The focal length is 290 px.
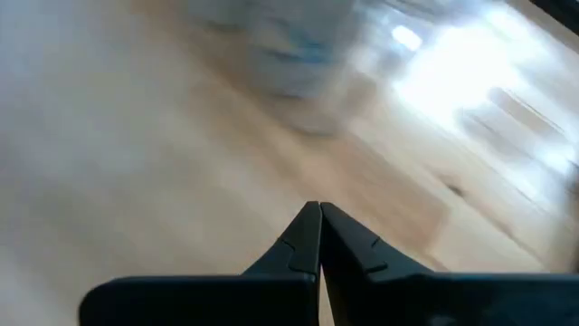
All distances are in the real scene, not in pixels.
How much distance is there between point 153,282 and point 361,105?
190mm

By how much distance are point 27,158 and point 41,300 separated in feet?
0.228

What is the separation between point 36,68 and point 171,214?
11.4 cm

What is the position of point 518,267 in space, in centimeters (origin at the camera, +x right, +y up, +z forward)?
(14.6, -6.8, 18.9)

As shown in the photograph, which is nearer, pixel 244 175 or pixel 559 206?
pixel 244 175

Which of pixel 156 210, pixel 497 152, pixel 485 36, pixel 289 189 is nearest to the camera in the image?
pixel 156 210

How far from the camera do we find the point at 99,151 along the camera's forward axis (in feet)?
0.511

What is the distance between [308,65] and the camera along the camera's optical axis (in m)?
0.206

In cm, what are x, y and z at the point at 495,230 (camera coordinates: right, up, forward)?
(13.5, -4.5, 19.4)

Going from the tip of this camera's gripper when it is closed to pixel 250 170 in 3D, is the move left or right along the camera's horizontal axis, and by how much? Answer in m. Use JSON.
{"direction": "left", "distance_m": 0.036}

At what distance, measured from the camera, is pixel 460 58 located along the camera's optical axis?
24.3 cm

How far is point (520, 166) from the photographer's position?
218 millimetres

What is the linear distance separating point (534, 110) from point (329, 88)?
7.06 inches

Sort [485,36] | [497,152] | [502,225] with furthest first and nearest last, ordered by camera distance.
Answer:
[485,36], [497,152], [502,225]

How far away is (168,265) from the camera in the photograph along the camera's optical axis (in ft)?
0.475

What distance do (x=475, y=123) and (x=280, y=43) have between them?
0.160 m

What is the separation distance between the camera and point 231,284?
0.034 metres

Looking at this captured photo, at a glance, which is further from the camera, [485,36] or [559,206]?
[485,36]

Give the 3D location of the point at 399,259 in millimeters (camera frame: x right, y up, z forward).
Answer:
(23, -21, 63)

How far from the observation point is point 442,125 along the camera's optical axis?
215 millimetres

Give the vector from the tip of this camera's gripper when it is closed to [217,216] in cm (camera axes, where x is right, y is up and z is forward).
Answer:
(-5.2, -1.0, 4.9)

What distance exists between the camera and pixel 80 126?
0.158 meters

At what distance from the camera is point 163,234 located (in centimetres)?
14.9

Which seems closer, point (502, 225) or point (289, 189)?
point (289, 189)

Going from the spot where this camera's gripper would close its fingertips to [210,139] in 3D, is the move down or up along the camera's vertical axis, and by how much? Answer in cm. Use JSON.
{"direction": "up", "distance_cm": 3.3}

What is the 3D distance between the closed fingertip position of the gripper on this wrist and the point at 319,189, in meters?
0.068

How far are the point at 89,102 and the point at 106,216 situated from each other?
6.7 cm
